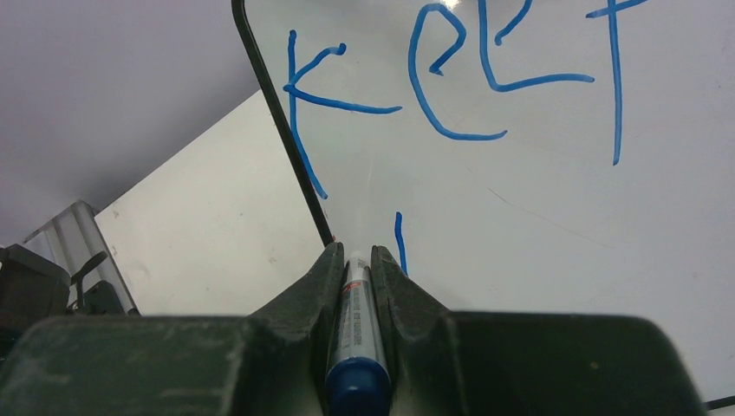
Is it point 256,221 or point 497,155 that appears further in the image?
point 256,221

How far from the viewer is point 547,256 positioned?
7.56 inches

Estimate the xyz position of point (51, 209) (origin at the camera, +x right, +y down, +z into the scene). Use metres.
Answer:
(-0.454, 0.002, 0.539)

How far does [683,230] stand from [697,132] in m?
0.048

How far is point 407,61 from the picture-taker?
17.0 cm

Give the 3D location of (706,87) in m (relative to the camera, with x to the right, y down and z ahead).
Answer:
(0.154, -0.054, 0.167)

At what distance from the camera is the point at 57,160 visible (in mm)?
516

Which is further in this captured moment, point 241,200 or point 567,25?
point 241,200

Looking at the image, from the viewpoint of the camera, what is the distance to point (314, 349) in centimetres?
6.0

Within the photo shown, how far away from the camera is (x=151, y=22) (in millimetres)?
511

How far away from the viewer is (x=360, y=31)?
167mm

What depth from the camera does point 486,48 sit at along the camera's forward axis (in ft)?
0.548

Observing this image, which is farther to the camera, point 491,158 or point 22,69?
point 22,69

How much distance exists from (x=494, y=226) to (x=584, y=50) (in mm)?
89

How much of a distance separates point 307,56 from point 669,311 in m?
0.226

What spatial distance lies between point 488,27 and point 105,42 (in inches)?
20.84

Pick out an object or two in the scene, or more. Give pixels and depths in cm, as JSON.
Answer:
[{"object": "short blue stroke", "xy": [400, 238], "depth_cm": 19.3}, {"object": "marker pen", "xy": [354, 320], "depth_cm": 8.9}]

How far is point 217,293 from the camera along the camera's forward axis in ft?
1.266
